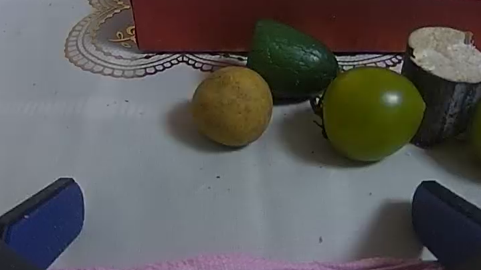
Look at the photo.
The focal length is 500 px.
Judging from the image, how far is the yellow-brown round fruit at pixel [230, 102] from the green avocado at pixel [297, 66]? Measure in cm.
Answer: 3.4 centimeters
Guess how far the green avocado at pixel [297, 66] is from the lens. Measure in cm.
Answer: 18.4 centimeters
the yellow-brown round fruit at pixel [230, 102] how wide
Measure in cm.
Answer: 2.7 centimeters
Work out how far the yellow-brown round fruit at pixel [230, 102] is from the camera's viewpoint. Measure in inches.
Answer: 6.4 inches
